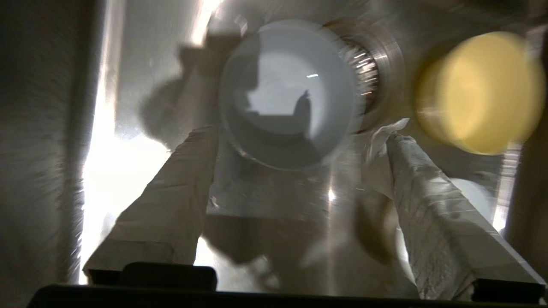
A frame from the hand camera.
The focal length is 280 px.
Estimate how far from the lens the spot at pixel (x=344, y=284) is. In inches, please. Looks like 11.8 inches.
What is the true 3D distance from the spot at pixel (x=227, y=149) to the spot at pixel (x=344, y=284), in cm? Straight line: 19.3 centimetres.
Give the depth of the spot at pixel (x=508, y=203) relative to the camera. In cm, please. The depth is 34.3 centimetres.
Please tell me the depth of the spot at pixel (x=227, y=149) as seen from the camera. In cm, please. 27.1 centimetres or so.
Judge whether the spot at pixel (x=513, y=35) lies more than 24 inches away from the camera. No
